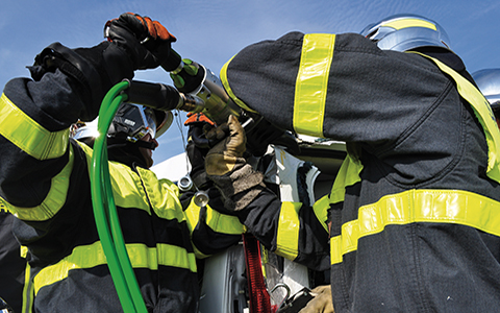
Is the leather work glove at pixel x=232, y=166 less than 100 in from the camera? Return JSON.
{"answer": true}
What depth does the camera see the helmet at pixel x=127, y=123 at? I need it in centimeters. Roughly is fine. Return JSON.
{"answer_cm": 135}
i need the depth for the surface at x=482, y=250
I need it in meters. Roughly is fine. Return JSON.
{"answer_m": 0.79}
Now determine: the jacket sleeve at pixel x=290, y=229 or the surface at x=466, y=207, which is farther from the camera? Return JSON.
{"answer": "jacket sleeve at pixel x=290, y=229"}
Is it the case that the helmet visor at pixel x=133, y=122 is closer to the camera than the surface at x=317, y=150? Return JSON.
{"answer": true}
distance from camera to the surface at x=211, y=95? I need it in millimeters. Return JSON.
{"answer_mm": 1203}
